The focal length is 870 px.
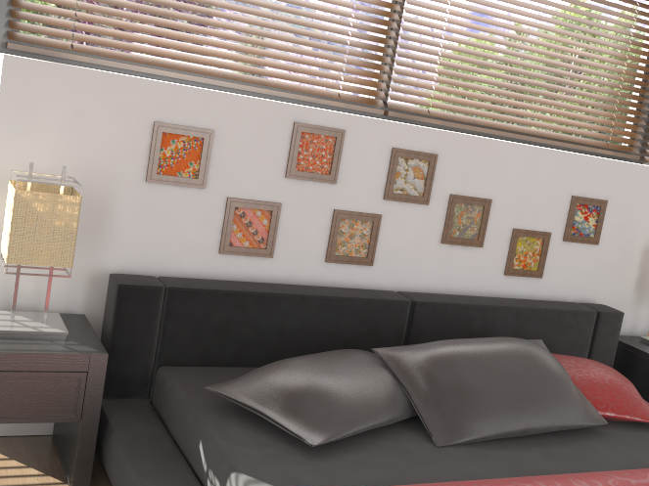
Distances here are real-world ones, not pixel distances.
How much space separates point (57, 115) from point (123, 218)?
15.3 inches

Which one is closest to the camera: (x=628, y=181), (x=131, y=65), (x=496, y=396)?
(x=496, y=396)

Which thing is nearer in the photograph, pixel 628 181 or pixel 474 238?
pixel 474 238

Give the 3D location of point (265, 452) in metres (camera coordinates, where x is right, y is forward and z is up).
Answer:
(-0.15, 2.29, -0.55)

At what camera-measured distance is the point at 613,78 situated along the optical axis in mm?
3943

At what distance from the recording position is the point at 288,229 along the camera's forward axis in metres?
3.14

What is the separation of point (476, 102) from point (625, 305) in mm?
1175

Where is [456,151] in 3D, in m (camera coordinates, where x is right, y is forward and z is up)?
(0.52, 3.36, 0.36)

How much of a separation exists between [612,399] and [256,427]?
51.3 inches

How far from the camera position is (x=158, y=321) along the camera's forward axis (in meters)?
2.82

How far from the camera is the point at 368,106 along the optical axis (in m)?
3.51

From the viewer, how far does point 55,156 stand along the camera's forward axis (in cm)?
276

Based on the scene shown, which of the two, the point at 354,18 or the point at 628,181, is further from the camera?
the point at 628,181

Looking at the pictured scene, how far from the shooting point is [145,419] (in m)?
2.69

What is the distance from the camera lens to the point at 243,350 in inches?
117

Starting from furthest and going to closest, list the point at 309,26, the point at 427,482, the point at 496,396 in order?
the point at 309,26, the point at 496,396, the point at 427,482

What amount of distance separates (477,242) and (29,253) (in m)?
1.74

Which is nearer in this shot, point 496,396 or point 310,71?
point 496,396

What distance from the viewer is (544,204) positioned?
142 inches

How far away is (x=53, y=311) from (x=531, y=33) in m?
2.26

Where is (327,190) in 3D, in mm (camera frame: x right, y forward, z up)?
(12, 3170, 193)

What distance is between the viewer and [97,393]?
2522mm

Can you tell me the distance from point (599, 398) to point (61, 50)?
220 centimetres
